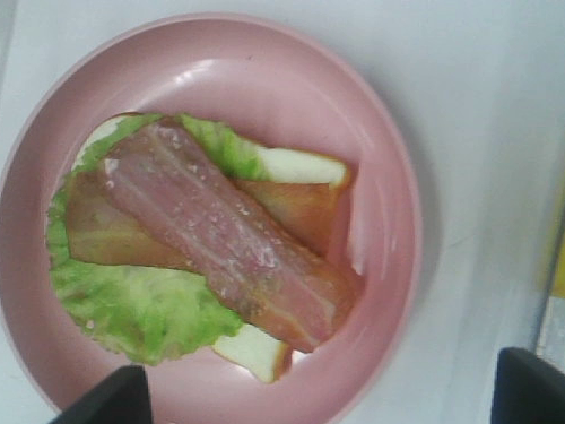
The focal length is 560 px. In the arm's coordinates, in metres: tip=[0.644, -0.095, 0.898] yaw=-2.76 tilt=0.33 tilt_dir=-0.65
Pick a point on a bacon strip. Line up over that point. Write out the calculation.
Bacon strip: at (158, 178)
Where the gripper would land: (357, 294)
Gap right in the image: about -0.090 m
Gap up in the image: about 0.052 m
Image right, in the arm's axes = (cos(yaw), sin(yaw)) = (cos(-2.76), sin(-2.76)) = (-0.928, -0.372)
Image up, in the arm's axes = (-sin(yaw), cos(yaw)) = (0.372, -0.928)
Move = gap right * image right + gap up * image up = -0.090 * (-0.928, -0.372) + 0.052 * (0.372, -0.928) = (0.103, -0.015) m
New position = tip + move = (0.644, -0.095) + (0.103, -0.015) = (0.747, -0.110) m
Distance to move = sqrt(0.103^2 + (-0.015)^2) = 0.104 m
Lined up before the move (within 0.02 m)? 0.104 >= 0.02, so no
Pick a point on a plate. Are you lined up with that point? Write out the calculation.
Plate: at (249, 72)
Where the gripper would land: (357, 294)
Gap right in the image: about -0.055 m
Gap up in the image: about 0.105 m
Image right, in the arm's axes = (cos(yaw), sin(yaw)) = (cos(-2.76), sin(-2.76)) = (-0.928, -0.372)
Image up, in the arm's axes = (-sin(yaw), cos(yaw)) = (0.372, -0.928)
Move = gap right * image right + gap up * image up = -0.055 * (-0.928, -0.372) + 0.105 * (0.372, -0.928) = (0.090, -0.077) m
New position = tip + move = (0.644, -0.095) + (0.090, -0.077) = (0.734, -0.172) m
Distance to move = sqrt(0.090^2 + (-0.077)^2) = 0.118 m
Lined up (within 0.02 m)? 0.118 >= 0.02, so no
